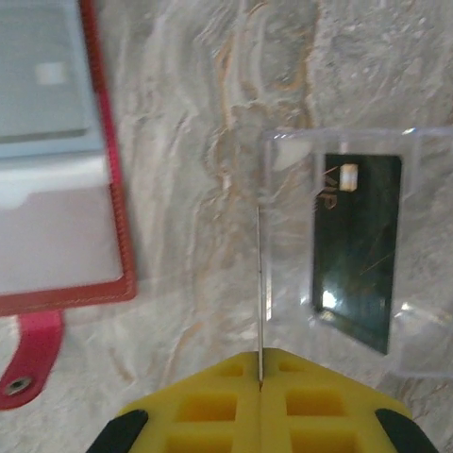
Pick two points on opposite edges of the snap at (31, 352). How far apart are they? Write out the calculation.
Physical size ≈ 4.8 cm
Opposite edges: (12, 408), (46, 312)
Size in the image = √((46 − 12)² + (408 − 312)²) = 102 px
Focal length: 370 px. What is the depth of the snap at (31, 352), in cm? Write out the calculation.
Distance = focal length × physical size ÷ size in the image = 370 × 4.8 ÷ 102 = 17.4 cm
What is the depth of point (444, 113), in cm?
19.4
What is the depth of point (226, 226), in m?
0.19
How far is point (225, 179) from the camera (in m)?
0.19
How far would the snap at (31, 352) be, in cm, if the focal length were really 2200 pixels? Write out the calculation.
Distance = focal length × physical size ÷ size in the image = 2200 × 4.8 ÷ 102 = 103.5 cm
